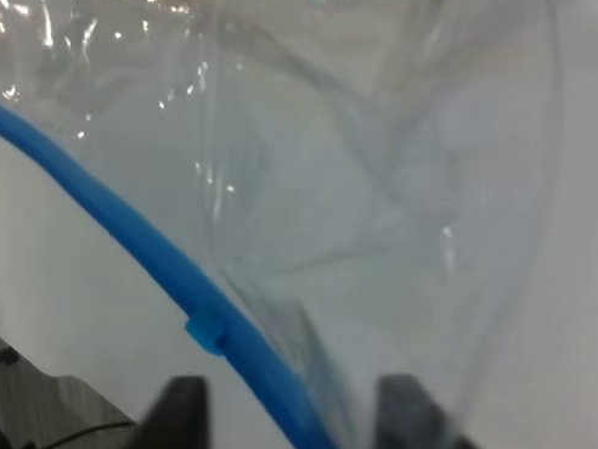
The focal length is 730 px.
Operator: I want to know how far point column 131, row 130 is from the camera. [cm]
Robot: Close to 33 cm.
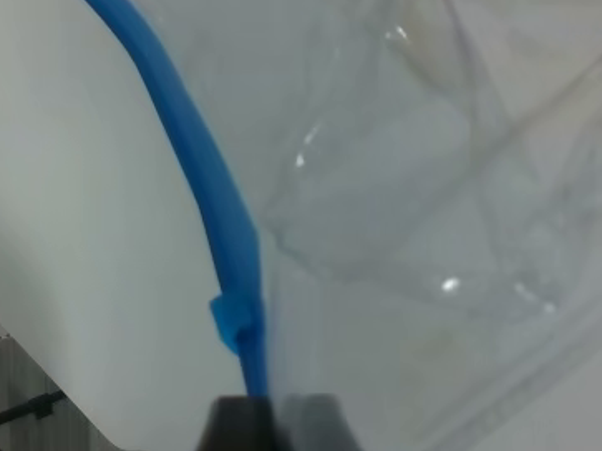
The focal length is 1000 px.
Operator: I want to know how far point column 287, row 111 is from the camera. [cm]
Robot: Close to 33 cm.
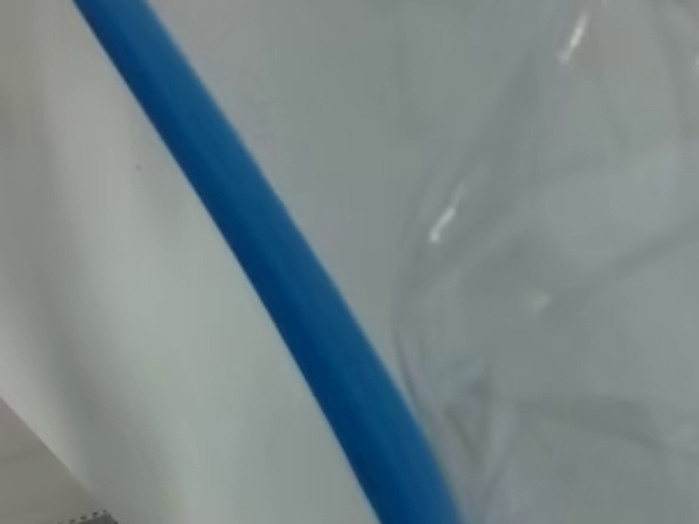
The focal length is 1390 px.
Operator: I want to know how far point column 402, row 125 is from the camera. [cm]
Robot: Close to 37 cm.
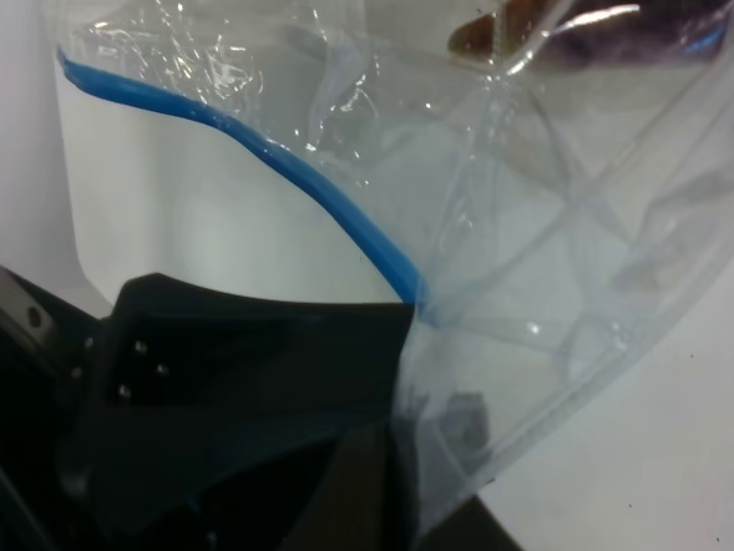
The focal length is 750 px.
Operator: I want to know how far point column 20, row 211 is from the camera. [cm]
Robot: Close to 77 cm.
